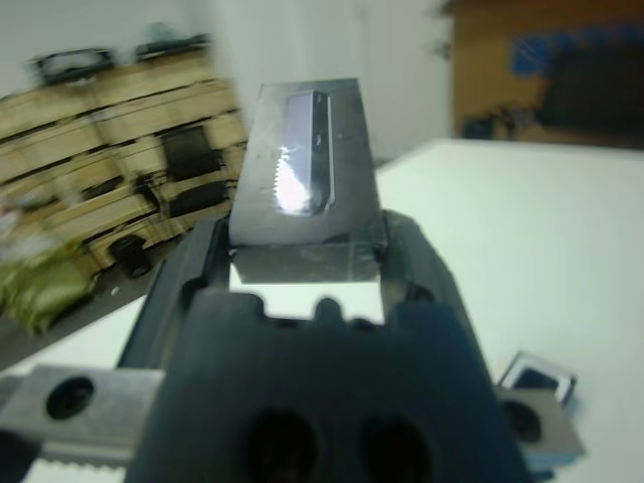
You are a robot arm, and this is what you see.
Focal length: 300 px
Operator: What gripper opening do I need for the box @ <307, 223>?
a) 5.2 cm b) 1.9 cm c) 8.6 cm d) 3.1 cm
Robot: a)
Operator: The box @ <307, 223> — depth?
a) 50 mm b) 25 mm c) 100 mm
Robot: c)
